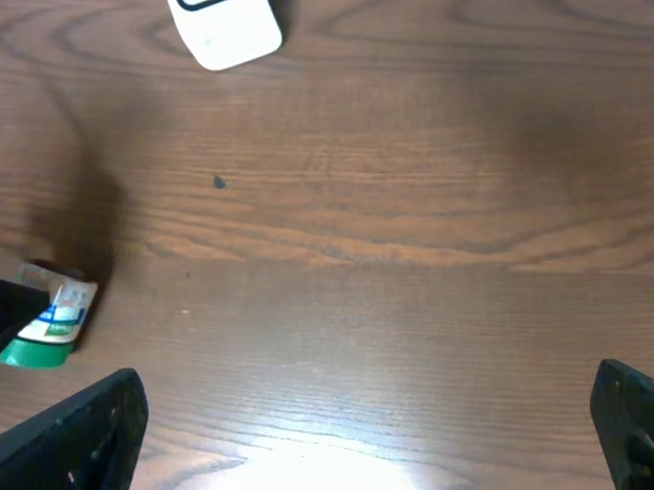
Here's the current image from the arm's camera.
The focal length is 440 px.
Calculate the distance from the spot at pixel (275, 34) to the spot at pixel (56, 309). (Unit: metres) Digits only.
0.324
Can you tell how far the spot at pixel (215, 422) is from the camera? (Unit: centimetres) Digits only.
41.1
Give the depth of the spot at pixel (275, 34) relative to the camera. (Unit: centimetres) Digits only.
43.9
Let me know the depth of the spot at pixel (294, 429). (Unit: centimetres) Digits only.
39.5
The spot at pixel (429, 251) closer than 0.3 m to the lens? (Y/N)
N.
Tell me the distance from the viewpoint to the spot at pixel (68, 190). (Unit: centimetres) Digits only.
48.6
